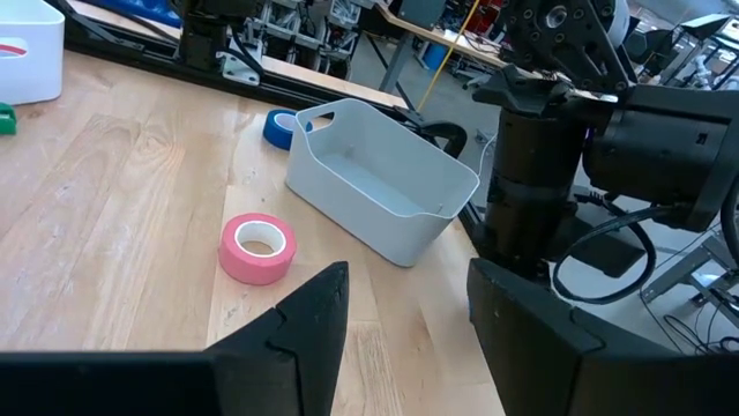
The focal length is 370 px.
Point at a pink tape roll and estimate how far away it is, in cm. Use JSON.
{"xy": [255, 269], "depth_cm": 29.9}
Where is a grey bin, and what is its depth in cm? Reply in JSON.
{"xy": [371, 173], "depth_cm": 50.6}
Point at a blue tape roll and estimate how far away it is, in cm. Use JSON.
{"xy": [281, 123], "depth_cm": 47.5}
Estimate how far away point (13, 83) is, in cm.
34.0
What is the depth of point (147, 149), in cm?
38.2
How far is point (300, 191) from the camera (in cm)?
40.8
